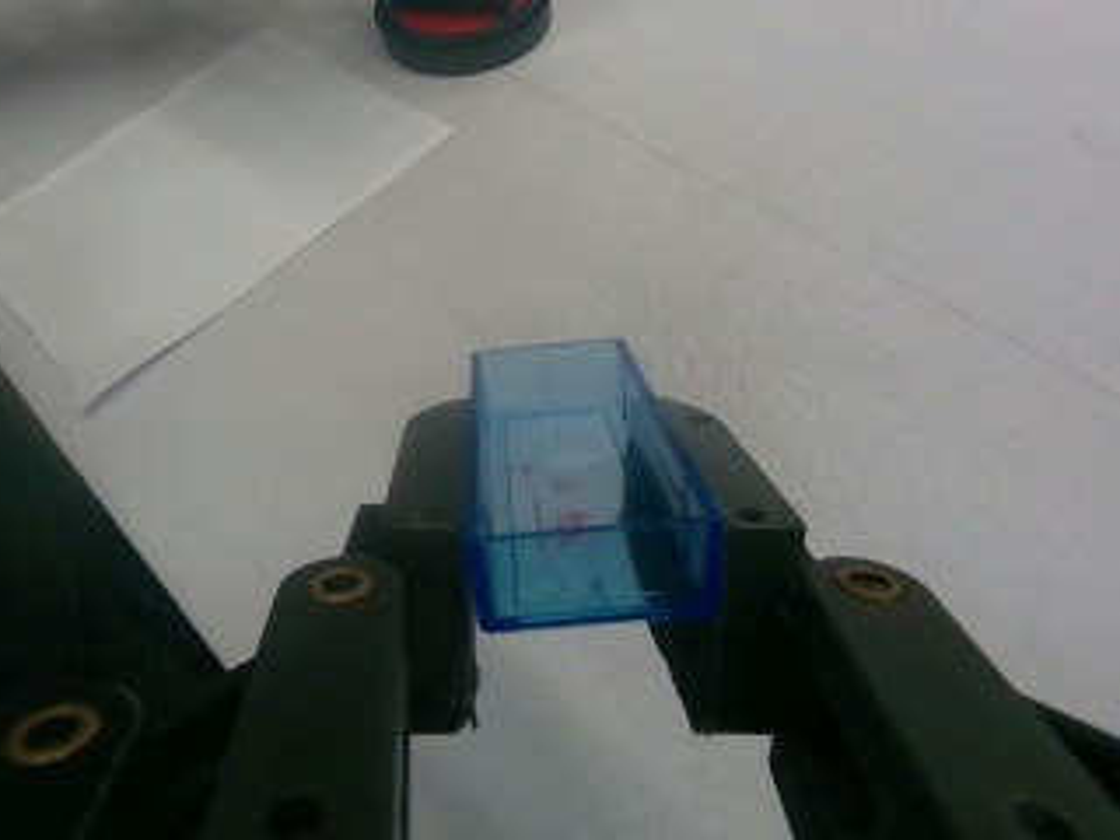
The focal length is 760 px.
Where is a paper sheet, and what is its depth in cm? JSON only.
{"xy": [141, 236], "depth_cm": 25.9}
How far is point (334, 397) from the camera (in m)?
0.216
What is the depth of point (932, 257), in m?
0.217
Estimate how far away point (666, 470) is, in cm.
9.0
